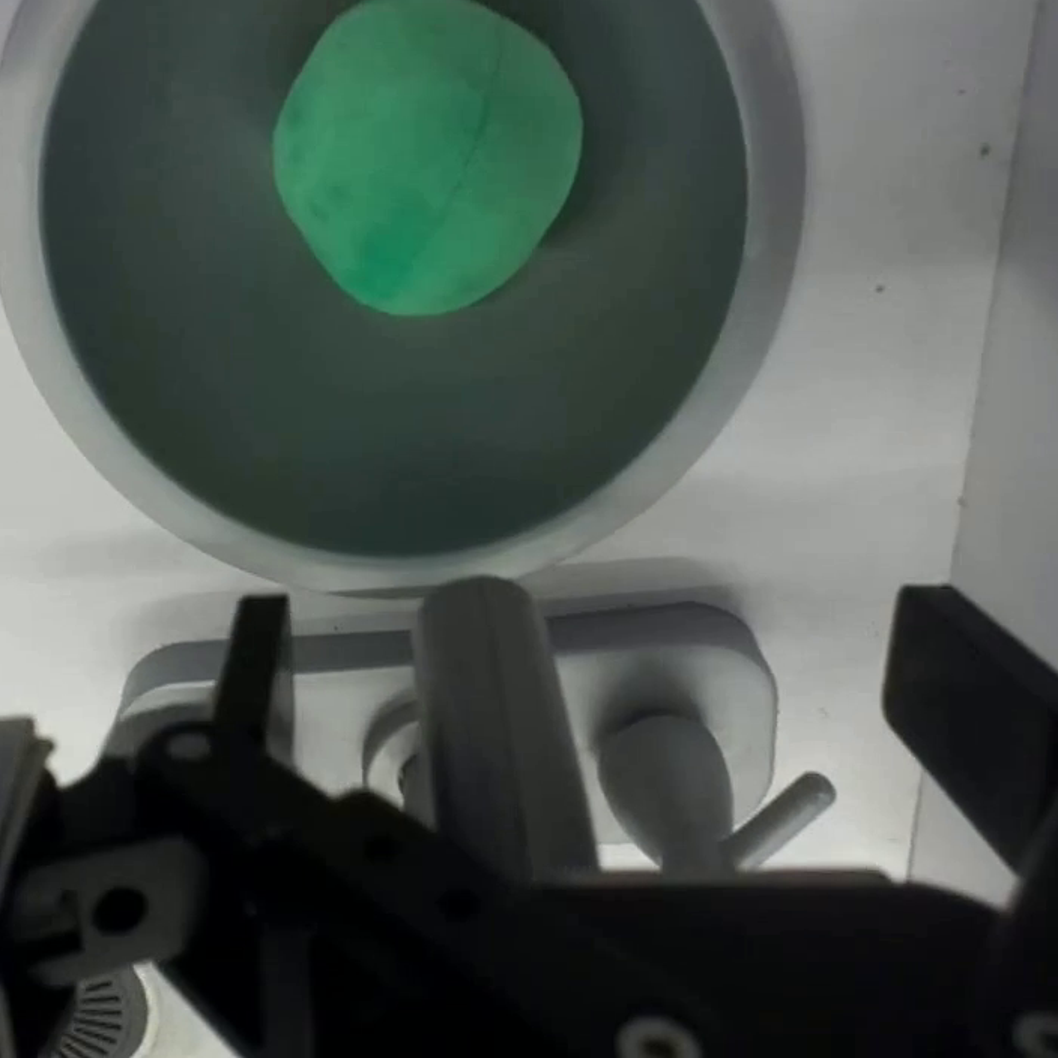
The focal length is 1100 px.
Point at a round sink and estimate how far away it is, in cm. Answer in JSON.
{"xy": [399, 456], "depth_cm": 24.8}
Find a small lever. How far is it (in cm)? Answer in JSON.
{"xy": [677, 782], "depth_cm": 23.6}
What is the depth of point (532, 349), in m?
0.239
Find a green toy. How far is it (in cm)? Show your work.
Pixel: (429, 148)
Endpoints: (297, 75), (547, 231)
Size in pixels = √((547 − 297)² + (231 − 75)²) = 295 px
True size ≈ 5.8 cm
Depth = focal length × true size / size in pixels = 1100 × 5.8 / 295 = 21.6 cm
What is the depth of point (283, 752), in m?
0.148
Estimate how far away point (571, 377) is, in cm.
23.9
